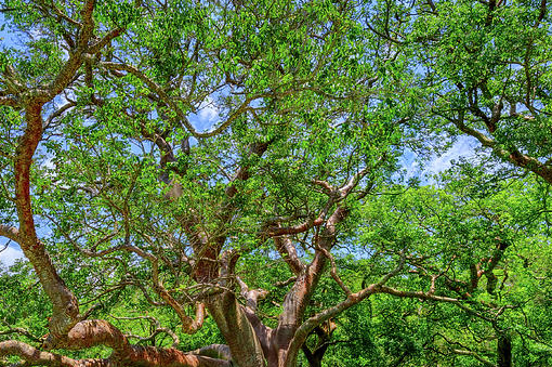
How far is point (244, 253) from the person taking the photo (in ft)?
35.9

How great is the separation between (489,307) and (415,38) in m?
8.60

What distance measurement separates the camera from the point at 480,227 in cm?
1218

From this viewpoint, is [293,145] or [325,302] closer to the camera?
[293,145]

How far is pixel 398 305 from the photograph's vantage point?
20119 millimetres

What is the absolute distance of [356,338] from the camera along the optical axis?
20.1 meters

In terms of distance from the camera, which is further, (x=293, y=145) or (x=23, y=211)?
(x=293, y=145)

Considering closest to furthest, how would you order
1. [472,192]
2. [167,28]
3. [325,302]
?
[167,28] < [472,192] < [325,302]

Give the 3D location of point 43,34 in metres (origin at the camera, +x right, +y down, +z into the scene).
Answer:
(-5.46, -3.52, 9.57)

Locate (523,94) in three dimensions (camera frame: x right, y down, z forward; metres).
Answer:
(4.51, -1.64, 9.15)

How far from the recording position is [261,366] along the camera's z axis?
37.3 feet

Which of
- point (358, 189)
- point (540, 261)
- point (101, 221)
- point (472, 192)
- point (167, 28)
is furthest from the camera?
point (540, 261)

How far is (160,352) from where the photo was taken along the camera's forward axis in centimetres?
966

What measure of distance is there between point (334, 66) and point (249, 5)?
219cm

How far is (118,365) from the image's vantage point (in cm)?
869

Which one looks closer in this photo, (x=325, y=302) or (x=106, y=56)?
(x=106, y=56)

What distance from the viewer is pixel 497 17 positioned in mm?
9039

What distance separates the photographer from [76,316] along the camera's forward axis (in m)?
6.39

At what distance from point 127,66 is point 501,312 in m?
12.7

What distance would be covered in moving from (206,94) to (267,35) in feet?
4.86

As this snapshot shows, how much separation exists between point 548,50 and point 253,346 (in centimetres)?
894

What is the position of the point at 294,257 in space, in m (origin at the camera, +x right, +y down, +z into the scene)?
(0.46, 2.14, 12.75)

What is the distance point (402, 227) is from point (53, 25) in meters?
11.0
